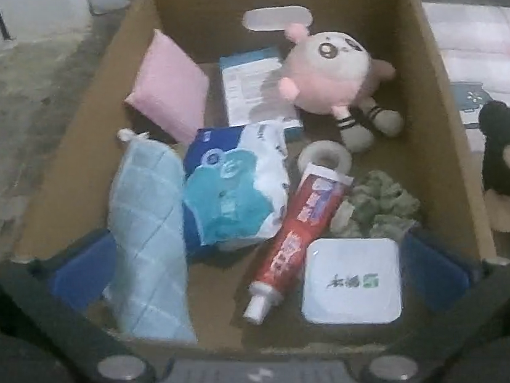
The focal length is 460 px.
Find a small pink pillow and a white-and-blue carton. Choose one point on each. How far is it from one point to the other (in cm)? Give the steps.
Small pink pillow: pixel (172, 88), depth ≈ 44.0 cm
White-and-blue carton: pixel (249, 88), depth ≈ 47.4 cm
Offset across the image ≈ 7.4 cm
Depth offset = 47.4 − 44.0 = 3.4 cm
Distance = √(offset across the image² + depth offset²) = √(7.4² + 3.4²) = 8.1 cm
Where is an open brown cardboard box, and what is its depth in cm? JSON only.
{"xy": [440, 76], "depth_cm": 32.6}
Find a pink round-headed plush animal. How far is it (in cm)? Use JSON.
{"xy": [335, 76], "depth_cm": 41.2}
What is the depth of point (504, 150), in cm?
30.9
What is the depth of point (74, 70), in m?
1.264
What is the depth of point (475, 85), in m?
0.476
